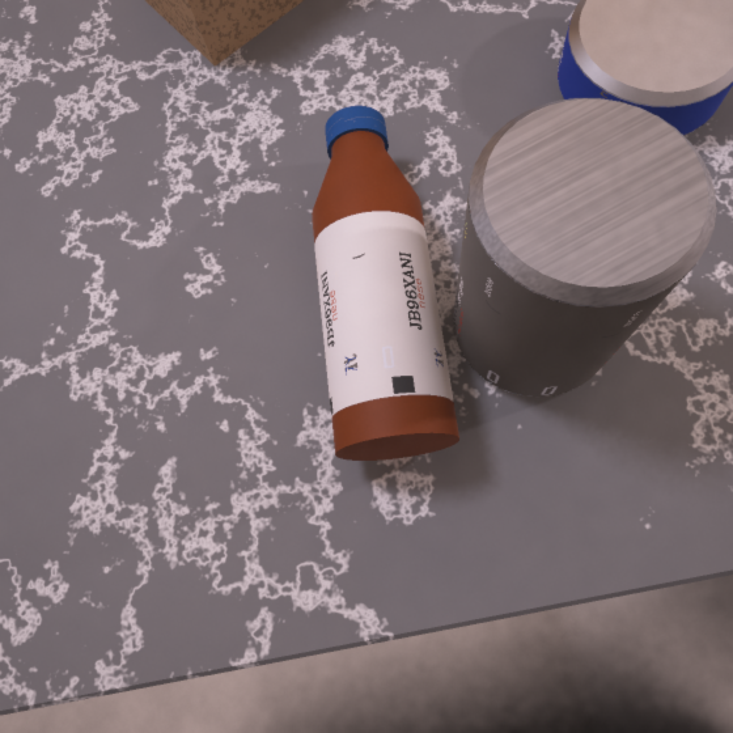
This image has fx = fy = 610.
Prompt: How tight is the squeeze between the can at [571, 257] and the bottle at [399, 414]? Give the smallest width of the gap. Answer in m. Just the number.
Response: 0.008

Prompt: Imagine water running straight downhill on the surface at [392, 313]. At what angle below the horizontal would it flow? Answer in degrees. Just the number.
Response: 12

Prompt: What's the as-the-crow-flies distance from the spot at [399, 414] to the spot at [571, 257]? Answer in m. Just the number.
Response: 0.085

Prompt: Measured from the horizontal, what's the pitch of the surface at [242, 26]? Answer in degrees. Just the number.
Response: 90

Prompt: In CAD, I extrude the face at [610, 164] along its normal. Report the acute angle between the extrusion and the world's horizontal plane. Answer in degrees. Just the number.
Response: 90

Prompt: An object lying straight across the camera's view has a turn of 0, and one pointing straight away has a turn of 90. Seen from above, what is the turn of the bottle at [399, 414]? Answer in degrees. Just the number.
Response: 83

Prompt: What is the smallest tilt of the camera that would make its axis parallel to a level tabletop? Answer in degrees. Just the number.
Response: 71

